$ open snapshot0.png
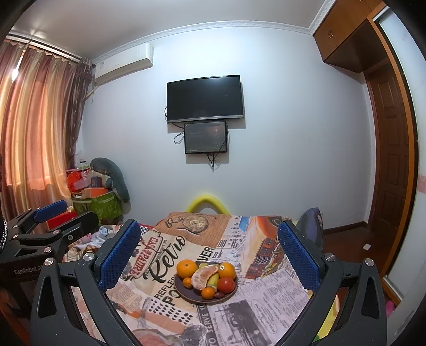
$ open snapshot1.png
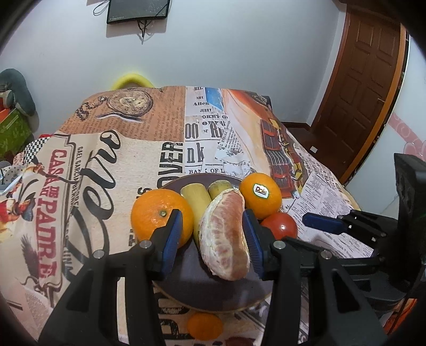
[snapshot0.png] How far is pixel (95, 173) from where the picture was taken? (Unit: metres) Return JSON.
{"estimate_m": 1.55}
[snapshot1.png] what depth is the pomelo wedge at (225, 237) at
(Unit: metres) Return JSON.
{"estimate_m": 0.14}
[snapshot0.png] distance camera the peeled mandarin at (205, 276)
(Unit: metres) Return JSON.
{"estimate_m": 0.41}
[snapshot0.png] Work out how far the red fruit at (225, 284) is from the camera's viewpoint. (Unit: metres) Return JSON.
{"estimate_m": 0.38}
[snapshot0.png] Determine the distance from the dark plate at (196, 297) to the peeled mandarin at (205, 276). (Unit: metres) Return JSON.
{"estimate_m": 0.07}
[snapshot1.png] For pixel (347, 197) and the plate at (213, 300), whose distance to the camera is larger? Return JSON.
{"estimate": "pixel (347, 197)"}
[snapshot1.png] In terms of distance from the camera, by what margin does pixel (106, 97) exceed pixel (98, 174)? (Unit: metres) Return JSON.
{"estimate_m": 0.13}
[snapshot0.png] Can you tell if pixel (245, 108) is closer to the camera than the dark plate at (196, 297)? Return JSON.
{"estimate": false}
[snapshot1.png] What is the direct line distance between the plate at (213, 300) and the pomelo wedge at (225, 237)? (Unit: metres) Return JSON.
{"estimate_m": 0.07}
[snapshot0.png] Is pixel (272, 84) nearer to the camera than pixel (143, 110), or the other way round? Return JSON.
{"estimate": "pixel (272, 84)"}
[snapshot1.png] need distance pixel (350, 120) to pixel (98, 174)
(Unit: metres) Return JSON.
{"estimate_m": 2.15}
